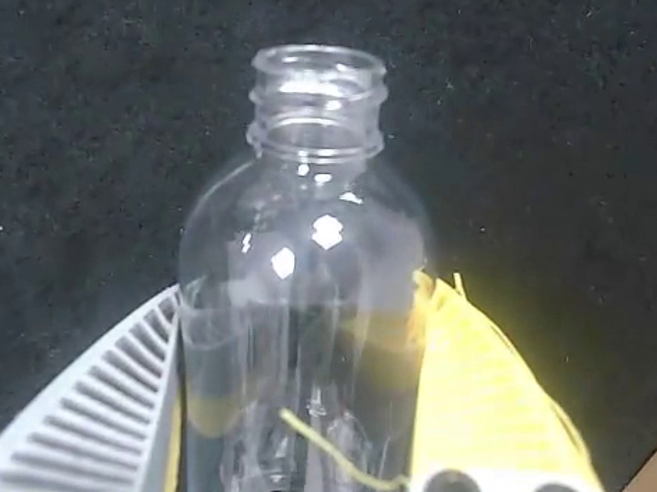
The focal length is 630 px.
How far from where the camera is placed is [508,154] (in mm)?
205

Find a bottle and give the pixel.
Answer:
(315, 167)

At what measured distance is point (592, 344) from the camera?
0.210 metres

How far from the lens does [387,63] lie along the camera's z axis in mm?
194

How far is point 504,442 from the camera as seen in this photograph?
0.092 m

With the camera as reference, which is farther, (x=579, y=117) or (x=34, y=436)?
(x=579, y=117)

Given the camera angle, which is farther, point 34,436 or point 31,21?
point 31,21

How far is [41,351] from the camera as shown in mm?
169

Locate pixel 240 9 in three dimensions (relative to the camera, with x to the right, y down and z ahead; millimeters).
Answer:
(-26, -70, 183)

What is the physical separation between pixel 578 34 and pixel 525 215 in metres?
0.064

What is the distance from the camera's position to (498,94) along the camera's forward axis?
20.4 cm

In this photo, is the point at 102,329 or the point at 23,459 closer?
the point at 23,459

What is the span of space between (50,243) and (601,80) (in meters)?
0.181

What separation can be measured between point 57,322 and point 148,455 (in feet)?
0.306

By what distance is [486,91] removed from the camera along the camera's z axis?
20.3 centimetres

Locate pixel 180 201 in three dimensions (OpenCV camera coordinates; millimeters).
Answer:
(-42, -13, 178)

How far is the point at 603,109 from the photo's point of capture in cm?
21.4

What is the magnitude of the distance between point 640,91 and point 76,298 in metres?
0.192
